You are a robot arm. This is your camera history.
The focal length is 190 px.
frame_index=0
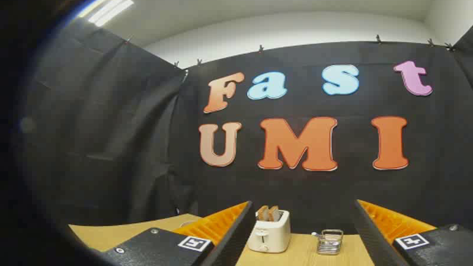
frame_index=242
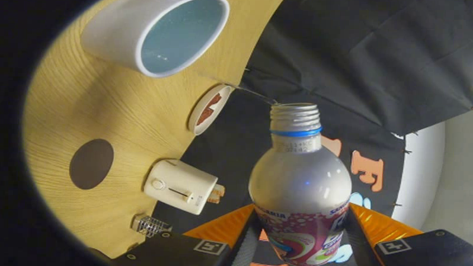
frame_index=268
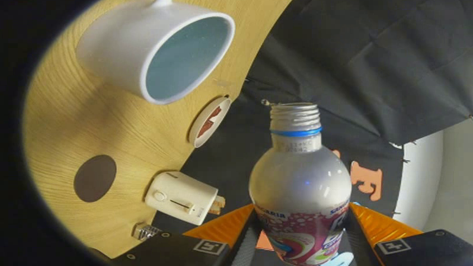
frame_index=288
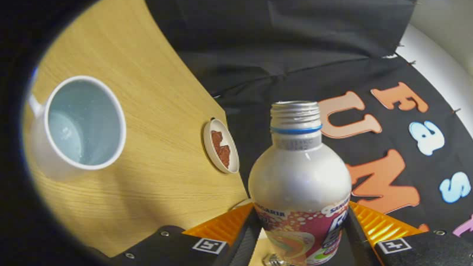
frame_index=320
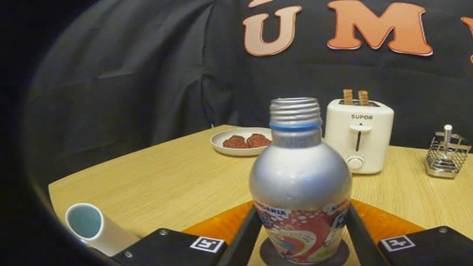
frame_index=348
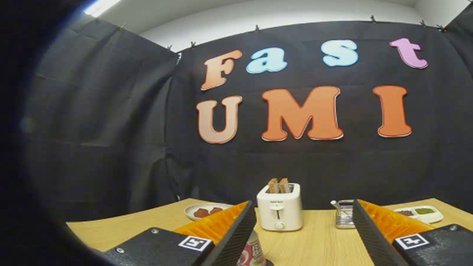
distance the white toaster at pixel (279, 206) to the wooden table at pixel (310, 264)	8.7 inches
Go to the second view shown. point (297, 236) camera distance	3.9 inches
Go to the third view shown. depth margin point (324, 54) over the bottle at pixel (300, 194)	23.4 inches
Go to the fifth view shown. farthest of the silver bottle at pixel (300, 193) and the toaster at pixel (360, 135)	the toaster
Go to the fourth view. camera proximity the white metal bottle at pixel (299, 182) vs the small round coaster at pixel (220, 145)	the white metal bottle
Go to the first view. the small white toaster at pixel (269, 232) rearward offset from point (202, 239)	18.2 inches
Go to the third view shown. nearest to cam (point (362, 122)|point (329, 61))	point (329, 61)
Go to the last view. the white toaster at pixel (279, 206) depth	19.9 inches
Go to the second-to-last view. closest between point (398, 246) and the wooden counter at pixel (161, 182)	point (398, 246)
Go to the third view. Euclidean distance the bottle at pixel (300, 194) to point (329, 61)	31.6 inches
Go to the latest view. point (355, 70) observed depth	29.3 inches
